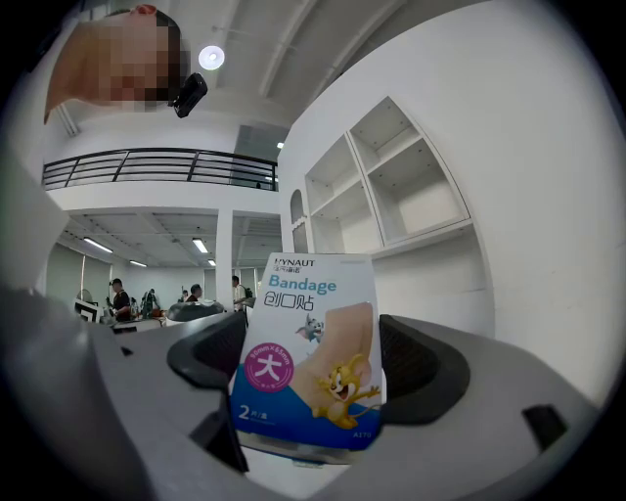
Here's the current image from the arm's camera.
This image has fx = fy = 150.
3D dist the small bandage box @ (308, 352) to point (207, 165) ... 131.6 inches
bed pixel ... not in this picture
